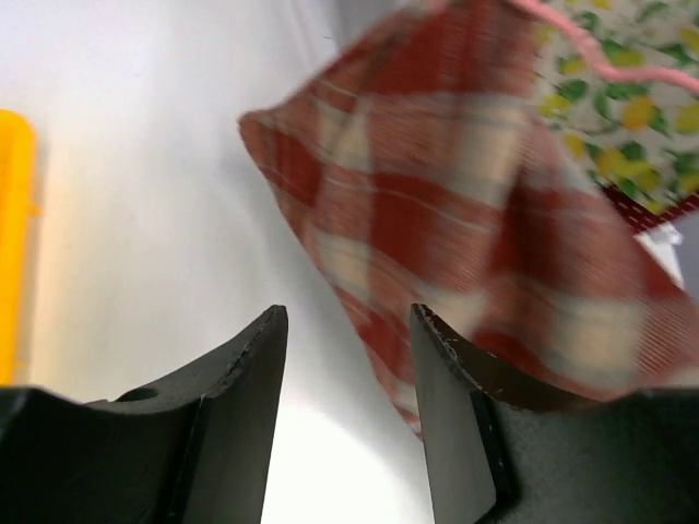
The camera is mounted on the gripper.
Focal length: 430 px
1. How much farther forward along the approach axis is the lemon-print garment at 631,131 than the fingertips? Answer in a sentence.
The remaining forward travel before the fingers are even with the lemon-print garment at 631,131 is 19 centimetres.
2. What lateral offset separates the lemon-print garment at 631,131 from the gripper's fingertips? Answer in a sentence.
Relative to the jaws, the side-to-side position of the lemon-print garment at 631,131 is 21 centimetres to the right.
